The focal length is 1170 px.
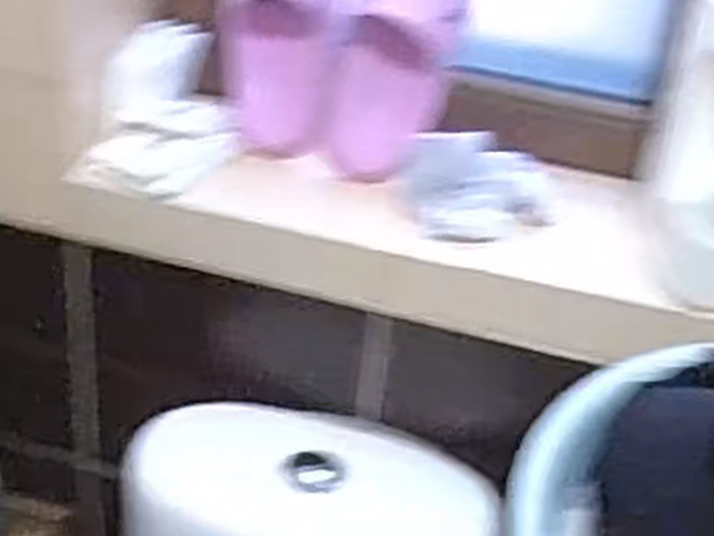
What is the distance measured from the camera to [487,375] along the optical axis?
1.064 m

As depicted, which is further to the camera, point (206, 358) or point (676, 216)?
point (206, 358)

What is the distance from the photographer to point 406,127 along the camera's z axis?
3.513ft

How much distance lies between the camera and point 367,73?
3.450 feet

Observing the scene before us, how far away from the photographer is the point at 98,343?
1168 millimetres

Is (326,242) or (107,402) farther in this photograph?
(107,402)

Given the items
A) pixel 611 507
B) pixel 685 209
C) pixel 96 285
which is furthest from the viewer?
pixel 96 285

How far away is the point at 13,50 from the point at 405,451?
501 mm

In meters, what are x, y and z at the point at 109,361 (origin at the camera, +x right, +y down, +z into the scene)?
(-0.252, 0.095, 1.180)

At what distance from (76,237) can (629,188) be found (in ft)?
1.665

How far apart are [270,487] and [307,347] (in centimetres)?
13.5

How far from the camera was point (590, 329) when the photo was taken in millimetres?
1023

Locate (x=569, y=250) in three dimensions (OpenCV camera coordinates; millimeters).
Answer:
(186, -16, 1034)

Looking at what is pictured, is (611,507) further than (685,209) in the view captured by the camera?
No

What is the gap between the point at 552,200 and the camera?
1058 millimetres

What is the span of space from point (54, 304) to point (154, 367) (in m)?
0.117

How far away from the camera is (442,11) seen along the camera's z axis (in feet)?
3.425

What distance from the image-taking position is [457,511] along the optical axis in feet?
3.493

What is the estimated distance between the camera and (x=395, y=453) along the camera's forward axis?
1.074m

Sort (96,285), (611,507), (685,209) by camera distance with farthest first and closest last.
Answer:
(96,285) > (685,209) > (611,507)

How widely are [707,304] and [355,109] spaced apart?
0.351m

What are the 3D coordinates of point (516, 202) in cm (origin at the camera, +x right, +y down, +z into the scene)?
(14.3, -5.9, 105.5)

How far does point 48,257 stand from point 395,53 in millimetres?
388
